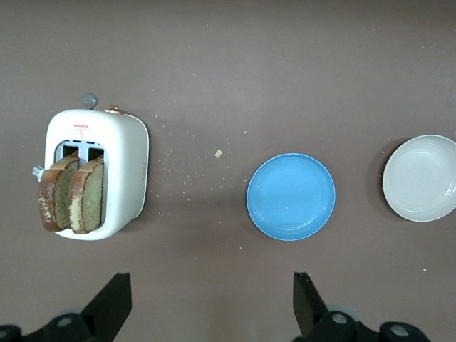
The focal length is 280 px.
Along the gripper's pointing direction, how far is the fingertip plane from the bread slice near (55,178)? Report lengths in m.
0.231 metres forward.

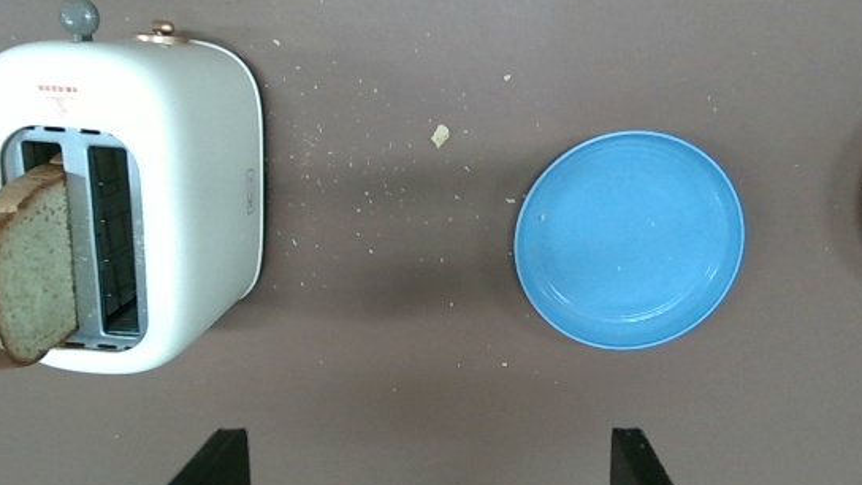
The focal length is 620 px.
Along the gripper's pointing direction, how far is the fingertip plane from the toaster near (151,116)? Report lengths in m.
0.220 metres forward.

